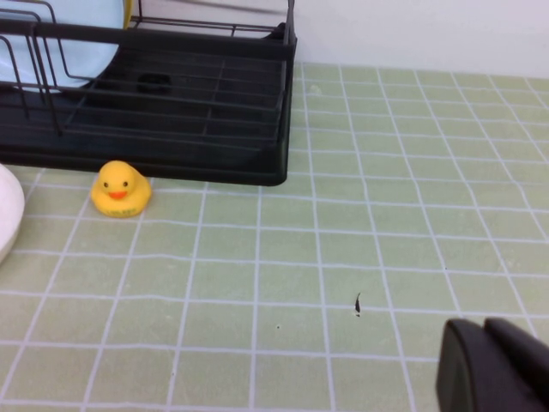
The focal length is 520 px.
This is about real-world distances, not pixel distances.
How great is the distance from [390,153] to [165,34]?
0.267 meters

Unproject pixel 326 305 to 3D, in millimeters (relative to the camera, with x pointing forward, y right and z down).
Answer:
(389, 40, 66)

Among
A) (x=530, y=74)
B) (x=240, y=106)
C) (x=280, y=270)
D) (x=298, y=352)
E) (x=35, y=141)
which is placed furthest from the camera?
(x=530, y=74)

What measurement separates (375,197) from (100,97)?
0.952ft

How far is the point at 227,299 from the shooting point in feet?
1.260

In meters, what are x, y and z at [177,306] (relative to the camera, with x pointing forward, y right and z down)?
(0.375, -0.069, 0.065)

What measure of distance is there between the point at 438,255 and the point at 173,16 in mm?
452

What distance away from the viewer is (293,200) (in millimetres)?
473

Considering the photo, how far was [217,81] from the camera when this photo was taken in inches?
23.01

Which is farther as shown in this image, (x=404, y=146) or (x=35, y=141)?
(x=404, y=146)

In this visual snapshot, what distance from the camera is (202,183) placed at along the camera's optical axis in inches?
18.80

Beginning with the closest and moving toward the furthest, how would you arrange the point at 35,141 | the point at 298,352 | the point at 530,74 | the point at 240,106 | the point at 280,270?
the point at 298,352
the point at 280,270
the point at 35,141
the point at 240,106
the point at 530,74

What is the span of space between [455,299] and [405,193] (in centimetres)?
12.6

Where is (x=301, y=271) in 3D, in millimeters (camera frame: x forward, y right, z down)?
(411, 23, 43)

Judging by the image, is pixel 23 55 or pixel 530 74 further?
pixel 530 74

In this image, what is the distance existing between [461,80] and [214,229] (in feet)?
1.405

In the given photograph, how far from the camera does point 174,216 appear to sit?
0.442 m

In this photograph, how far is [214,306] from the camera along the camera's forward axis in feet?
1.240

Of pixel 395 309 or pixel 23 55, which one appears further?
pixel 23 55

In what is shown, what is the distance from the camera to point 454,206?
0.489 m

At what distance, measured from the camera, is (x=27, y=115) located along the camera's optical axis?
488 millimetres

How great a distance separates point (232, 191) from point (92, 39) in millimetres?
169

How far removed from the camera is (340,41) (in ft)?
2.217
